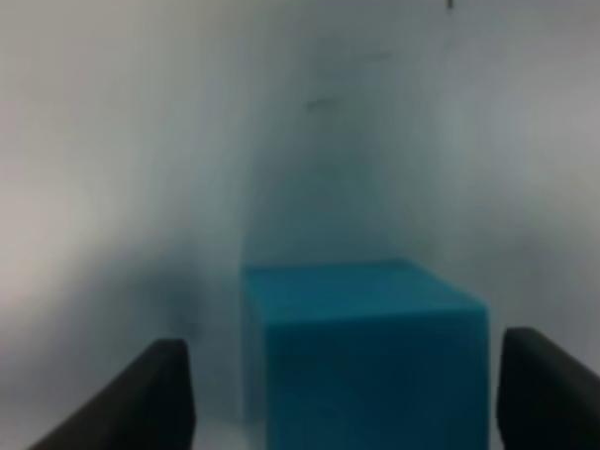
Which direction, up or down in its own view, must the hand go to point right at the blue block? up
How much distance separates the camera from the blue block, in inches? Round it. 4
